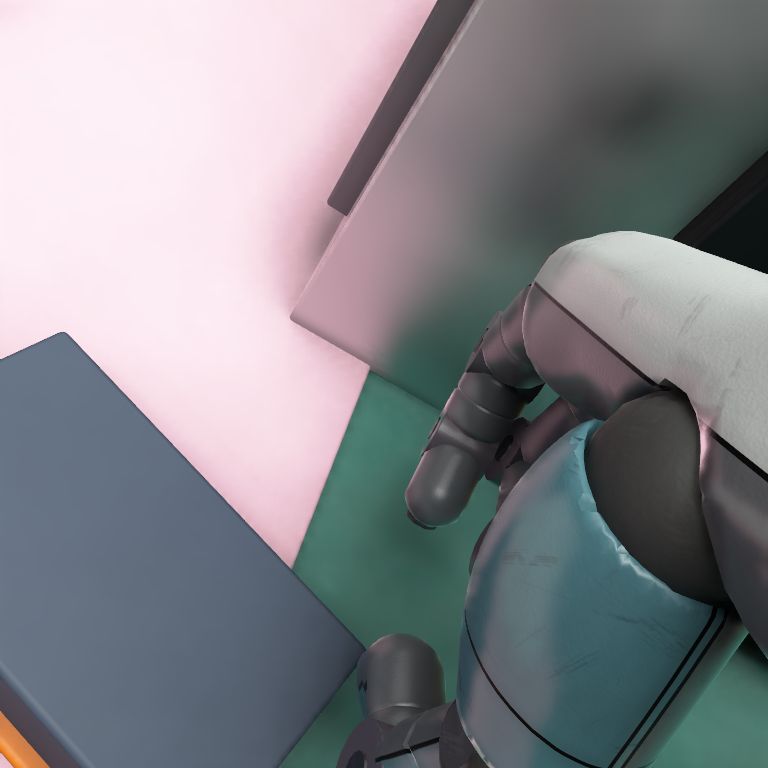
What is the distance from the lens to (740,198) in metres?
0.198

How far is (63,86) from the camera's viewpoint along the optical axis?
30.4 centimetres

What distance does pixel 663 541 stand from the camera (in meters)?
0.089

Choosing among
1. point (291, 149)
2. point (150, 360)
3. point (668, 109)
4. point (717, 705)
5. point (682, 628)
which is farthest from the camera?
point (291, 149)

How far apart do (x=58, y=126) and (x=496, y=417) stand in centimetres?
21.8

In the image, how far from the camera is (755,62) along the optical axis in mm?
184

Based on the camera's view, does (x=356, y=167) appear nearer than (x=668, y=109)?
No

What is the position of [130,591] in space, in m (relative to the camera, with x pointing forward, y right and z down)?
(0.178, -0.064, 0.052)

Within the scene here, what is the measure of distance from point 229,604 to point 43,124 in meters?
0.214

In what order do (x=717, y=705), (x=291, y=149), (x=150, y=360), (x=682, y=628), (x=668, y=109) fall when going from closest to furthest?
(x=682, y=628) < (x=668, y=109) < (x=150, y=360) < (x=717, y=705) < (x=291, y=149)

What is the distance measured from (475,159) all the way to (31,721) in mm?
192

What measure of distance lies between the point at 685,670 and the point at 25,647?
0.458 ft

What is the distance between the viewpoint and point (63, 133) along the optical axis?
289mm

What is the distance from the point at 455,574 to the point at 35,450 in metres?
0.152

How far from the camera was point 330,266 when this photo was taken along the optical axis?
10.48 inches

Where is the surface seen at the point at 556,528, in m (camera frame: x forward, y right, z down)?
(0.097, 0.024, 0.020)

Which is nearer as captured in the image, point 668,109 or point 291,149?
point 668,109

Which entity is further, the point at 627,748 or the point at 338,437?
the point at 338,437

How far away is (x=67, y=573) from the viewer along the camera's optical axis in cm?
17.3

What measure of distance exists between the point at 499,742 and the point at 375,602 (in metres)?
0.138

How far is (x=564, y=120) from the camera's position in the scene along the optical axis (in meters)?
0.207

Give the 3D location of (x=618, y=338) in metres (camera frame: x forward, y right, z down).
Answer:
(0.111, 0.037, -0.007)

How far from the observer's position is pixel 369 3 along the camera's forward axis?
0.488 m
